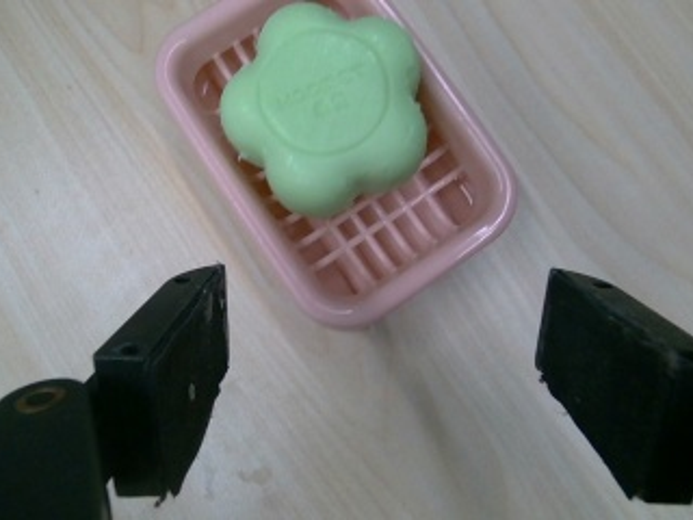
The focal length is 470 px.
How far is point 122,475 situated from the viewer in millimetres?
68

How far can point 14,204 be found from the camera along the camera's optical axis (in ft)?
0.611

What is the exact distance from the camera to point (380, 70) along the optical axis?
13.7 cm

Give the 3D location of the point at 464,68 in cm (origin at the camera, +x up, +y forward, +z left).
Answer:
(7.9, 19.3, -4.8)

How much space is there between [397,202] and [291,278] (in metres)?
0.049

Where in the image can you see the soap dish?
[356,217]

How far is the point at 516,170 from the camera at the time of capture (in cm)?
19.0

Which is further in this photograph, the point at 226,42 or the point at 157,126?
the point at 157,126

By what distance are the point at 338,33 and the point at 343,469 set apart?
0.151m

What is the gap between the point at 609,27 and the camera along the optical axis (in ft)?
0.639

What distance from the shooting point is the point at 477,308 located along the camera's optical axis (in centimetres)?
18.4

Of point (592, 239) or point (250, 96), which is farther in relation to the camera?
point (592, 239)

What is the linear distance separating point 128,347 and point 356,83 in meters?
0.101

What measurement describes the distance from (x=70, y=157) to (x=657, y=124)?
238 mm

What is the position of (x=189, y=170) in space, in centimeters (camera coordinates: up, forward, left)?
(3.6, 18.8, 6.3)

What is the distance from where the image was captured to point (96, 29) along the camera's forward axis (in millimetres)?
194

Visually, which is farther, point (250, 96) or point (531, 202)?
point (531, 202)

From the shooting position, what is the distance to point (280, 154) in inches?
5.43
